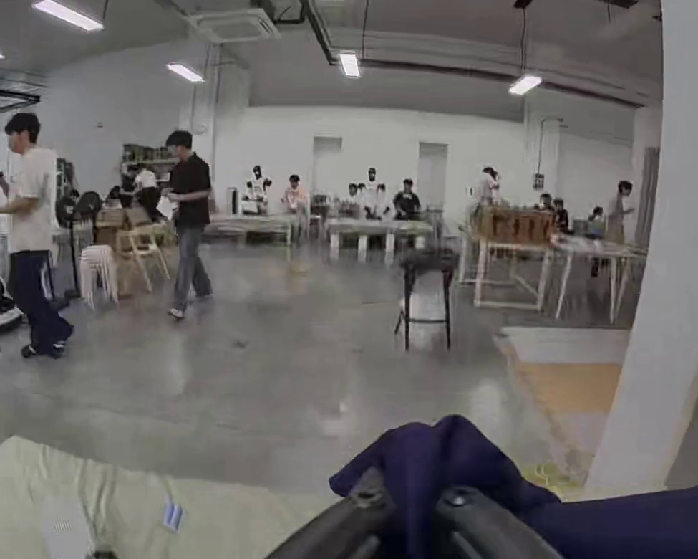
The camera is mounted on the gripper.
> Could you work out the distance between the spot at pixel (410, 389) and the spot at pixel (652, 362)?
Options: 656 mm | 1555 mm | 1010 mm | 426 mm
1555 mm
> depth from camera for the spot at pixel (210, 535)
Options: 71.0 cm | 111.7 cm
71.0 cm
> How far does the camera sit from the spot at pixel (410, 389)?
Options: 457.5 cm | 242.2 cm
242.2 cm
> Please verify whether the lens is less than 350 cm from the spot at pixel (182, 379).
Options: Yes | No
Yes
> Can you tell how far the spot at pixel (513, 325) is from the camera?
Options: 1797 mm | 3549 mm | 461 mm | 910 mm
3549 mm
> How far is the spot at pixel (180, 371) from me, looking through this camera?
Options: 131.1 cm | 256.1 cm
256.1 cm
